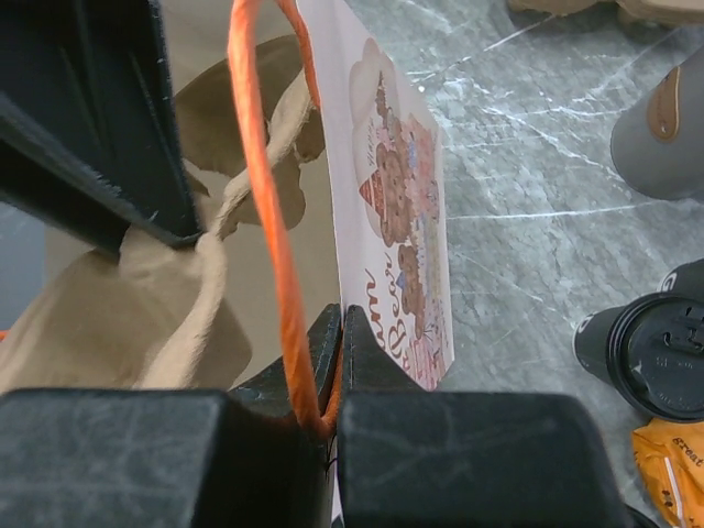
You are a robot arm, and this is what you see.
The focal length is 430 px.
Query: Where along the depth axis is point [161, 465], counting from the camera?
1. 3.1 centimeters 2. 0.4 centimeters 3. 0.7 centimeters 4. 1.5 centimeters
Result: 1
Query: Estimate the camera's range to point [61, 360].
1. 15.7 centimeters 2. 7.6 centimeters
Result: 1
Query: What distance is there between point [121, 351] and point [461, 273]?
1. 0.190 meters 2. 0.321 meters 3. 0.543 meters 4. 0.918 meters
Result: 2
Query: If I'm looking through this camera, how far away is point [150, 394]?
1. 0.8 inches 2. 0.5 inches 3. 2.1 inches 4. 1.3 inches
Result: 4
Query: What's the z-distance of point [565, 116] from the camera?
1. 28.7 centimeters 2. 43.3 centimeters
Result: 2
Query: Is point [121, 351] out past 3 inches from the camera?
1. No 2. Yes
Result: 2
